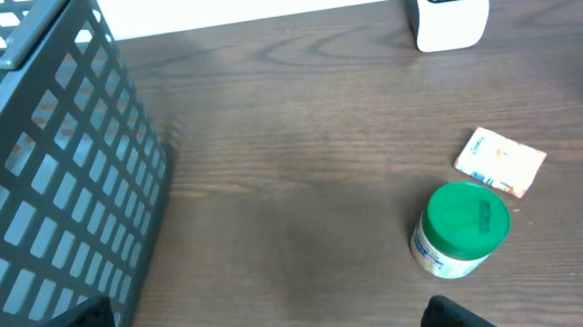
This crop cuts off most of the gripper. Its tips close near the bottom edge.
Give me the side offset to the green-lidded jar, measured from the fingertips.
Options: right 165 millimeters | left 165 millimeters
right 165 millimeters
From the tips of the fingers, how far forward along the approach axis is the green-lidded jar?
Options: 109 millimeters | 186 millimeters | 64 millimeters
186 millimeters
